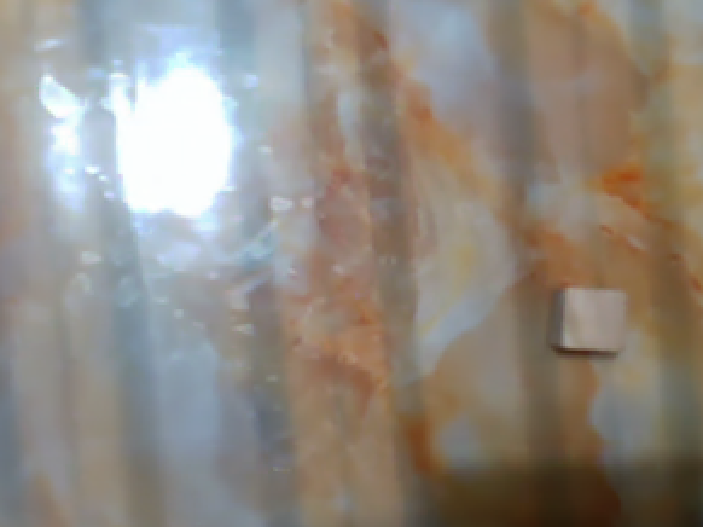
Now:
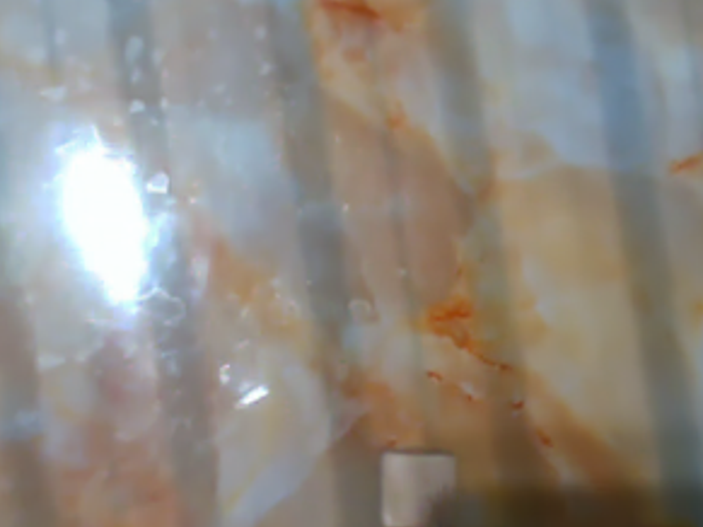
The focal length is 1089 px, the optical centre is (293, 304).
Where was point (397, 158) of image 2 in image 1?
[584, 42]
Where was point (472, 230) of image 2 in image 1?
[645, 107]
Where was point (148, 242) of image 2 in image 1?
[367, 107]
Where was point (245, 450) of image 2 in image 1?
[442, 286]
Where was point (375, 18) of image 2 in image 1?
out of view
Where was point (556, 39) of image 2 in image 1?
out of view
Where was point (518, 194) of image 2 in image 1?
[687, 77]
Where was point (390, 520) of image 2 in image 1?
[569, 344]
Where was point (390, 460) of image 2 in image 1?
[572, 294]
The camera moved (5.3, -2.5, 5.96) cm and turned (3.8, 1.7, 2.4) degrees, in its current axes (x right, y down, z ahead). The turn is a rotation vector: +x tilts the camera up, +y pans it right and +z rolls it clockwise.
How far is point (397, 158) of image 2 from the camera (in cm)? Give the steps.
Match in image 1: (584, 42)
Lens distortion: small
With the camera's turn undone = (584, 42) rotated by (-3.8, -1.7, -2.4) degrees = (536, 108)
Disparity in x = 536 - 397 = 139 px
Pixels from centre = 536 - 293 = 243 px
Depth = (focal length · move right - pixels from centre · move ahead) / disparity = (1089 · 5.3 - 243 · 5.96) / 139 = (5771.7 - 1448.28) / 139 = 4323.42 / 139 = 31.1 cm
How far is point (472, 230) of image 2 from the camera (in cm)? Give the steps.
Match in image 1: (645, 107)
Lens distortion: small
With the camera's turn undone = (645, 107) rotated by (-3.8, -1.7, -2.4) degrees = (599, 169)
Disparity in x = 599 - 472 = 127 px
Pixels from centre = 599 - 293 = 306 px
Depth = (focal length · move right - pixels from centre · move ahead) / disparity = (1089 · 5.3 - 306 · 5.96) / 127 = (5771.7 - 1823.76) / 127 = 3947.94 / 127 = 31.1 cm
